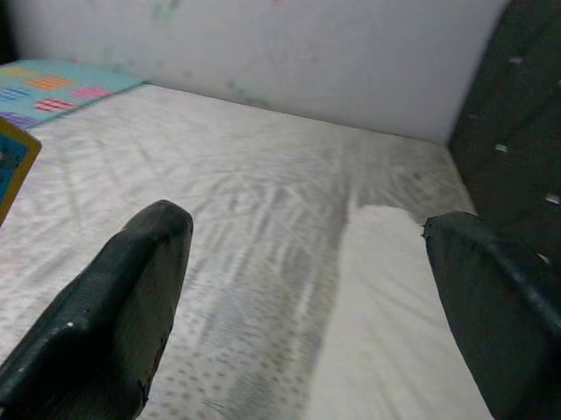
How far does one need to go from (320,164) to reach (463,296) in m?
0.960

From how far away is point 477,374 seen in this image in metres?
0.077

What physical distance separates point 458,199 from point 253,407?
0.776 metres

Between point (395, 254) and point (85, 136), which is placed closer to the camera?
point (395, 254)

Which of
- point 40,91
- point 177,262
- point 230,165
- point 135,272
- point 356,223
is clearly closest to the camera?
point 135,272

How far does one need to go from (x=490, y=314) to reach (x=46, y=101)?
4.613 ft

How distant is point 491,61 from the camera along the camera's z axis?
103.3 centimetres

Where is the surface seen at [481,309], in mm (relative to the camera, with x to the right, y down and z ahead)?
(43, 22, 75)

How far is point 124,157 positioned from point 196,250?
1.368 ft

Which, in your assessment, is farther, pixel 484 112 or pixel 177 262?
pixel 484 112

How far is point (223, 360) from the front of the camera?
0.495 m

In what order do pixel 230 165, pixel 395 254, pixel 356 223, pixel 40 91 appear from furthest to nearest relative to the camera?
pixel 40 91
pixel 230 165
pixel 356 223
pixel 395 254

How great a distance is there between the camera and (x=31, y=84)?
1.267 meters

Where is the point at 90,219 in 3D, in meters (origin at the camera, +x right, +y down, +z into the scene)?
(-0.378, 0.028, 0.709)

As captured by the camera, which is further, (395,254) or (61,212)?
(61,212)

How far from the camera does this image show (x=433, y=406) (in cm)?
32.0

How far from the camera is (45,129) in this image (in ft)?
3.312

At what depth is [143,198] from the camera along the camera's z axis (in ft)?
2.590

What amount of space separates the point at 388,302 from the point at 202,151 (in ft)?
2.384

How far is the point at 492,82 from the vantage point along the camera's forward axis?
3.254 ft

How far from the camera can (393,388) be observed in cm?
34.0

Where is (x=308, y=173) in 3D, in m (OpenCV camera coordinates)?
(0.078, -0.087, 0.981)

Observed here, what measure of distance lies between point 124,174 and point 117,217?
0.580ft
